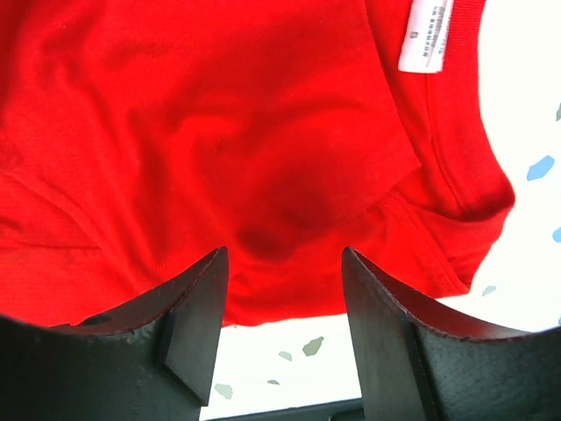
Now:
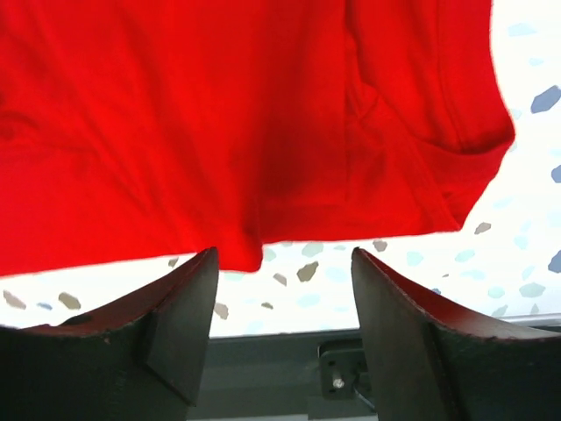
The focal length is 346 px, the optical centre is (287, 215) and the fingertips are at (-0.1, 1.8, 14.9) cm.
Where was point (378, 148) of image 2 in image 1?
[379, 223]
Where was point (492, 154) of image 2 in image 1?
[493, 219]
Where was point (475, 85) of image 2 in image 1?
[470, 154]
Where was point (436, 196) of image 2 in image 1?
[440, 261]
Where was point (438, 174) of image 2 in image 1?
[441, 240]
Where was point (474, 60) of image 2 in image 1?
[467, 131]
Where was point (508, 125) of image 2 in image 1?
[507, 188]
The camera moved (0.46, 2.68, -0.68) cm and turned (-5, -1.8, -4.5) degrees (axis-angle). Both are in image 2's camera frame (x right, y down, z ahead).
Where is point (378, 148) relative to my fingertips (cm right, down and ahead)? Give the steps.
In image 1: (379, 223)
Lens distortion: small
Without the rotation = (379, 223) rotated by (5, 1.8, 4.5) degrees = (391, 200)
Parallax in y = 200 - 148 = 52 px
Pixels from centre = 200 - 215 = -15 px
Depth = (focal length · move down - pixels from centre · move ahead) / parallax = (346 · 2.68 - (-15) · (-0.68)) / 52 = (927.28 - 10.2) / 52 = 917.08 / 52 = 17.6 cm
Right of the camera = (x - centre x) · depth / focal length = (378 - 287) · 17.6 / 346 = 4.6 cm
Down from the camera = (y - centre y) · depth / focal length = (148 - 215) · 17.6 / 346 = -3.4 cm
From the fingertips = (right, down, depth) - fingertips = (4.6, -3.4, 17.6) - (-0.1, 1.8, 14.9) = (4.7, -5.2, 2.7) cm
Would closing now pinch that exact spot? no
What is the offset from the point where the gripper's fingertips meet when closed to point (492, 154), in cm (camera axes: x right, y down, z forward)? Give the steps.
In image 1: (493, 219)
Lens distortion: small
Without the rotation = (493, 219) rotated by (5, 1.8, 4.5) degrees = (508, 206)
Parallax in y = 206 - 154 = 52 px
Pixels from centre = 206 - 215 = -9 px
Depth = (focal length · move down - pixels from centre · move ahead) / parallax = (346 · 2.68 - (-9) · (-0.68)) / 52 = (927.28 - 6.12) / 52 = 921.16 / 52 = 17.7 cm
Right of the camera = (x - centre x) · depth / focal length = (492 - 287) · 17.7 / 346 = 10.5 cm
Down from the camera = (y - centre y) · depth / focal length = (154 - 215) · 17.7 / 346 = -3.1 cm
From the fingertips = (right, down, depth) - fingertips = (10.5, -3.1, 17.7) - (-0.1, 1.8, 14.9) = (10.6, -4.9, 2.8) cm
Would closing now pinch that exact spot? no
